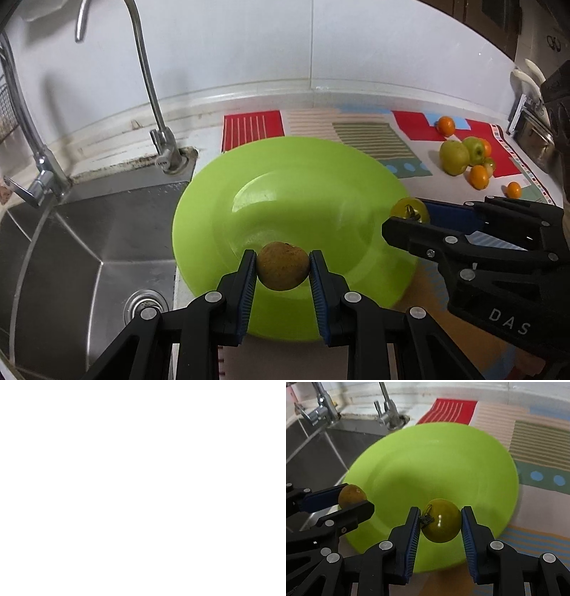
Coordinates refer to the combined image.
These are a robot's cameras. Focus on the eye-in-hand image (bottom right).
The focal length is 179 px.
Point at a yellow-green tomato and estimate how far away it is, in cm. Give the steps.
Pixel: (441, 520)
Endpoints: (424, 512), (460, 531)
Span in pixels = √((460 − 424)² + (531 − 512)²) = 41 px
Actual span ≈ 2.6 cm
Depth = focal length × actual span / span in pixels = 179 × 2.6 / 41 = 11.4 cm
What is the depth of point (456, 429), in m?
0.26
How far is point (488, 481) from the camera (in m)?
0.19
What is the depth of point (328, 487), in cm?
28.5
